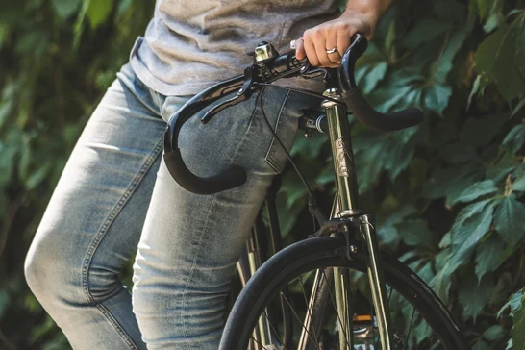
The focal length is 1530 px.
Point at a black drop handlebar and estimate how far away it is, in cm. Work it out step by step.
Position in the image: (254, 82)
Opposite edges: (163, 141), (421, 111)
Span in the image = √((421 − 163)² + (141 − 111)²) = 260 px
Real span ≈ 42.0 cm
Distance from the camera = focal length × real span / span in the image = 1530 × 42.0 / 260 = 247.2 cm
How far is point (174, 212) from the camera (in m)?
2.56
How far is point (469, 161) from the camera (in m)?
3.23
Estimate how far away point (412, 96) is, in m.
3.24
